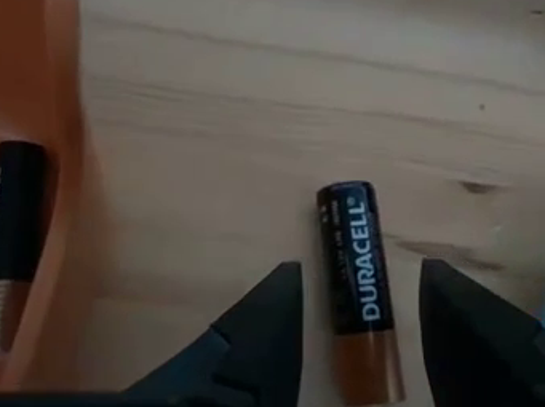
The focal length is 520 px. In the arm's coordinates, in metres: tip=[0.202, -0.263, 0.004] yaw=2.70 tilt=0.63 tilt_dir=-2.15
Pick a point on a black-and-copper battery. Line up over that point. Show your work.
Black-and-copper battery: at (3, 241)
Where the gripper would land: (342, 279)
Offset right in the picture ≈ -0.071 m
Offset up in the picture ≈ 0.006 m
Picture right, in the arm's axes = (cos(yaw), sin(yaw)) = (cos(2.70), sin(2.70)) = (-0.904, 0.427)
Picture up, in the arm's axes = (-sin(yaw), cos(yaw)) = (-0.427, -0.904)
Move = offset right × picture right + offset up × picture up = -0.071 × (-0.904, 0.427) + 0.006 × (-0.427, -0.904) = (0.062, -0.036) m
New position = tip + move = (0.202, -0.263) + (0.062, -0.036) = (0.264, -0.299) m
Length of the move = √(0.062² + (-0.036)²) = 0.072 m
Lined up already (within 0.02 m)? 0.072 ≥ 0.02, so no
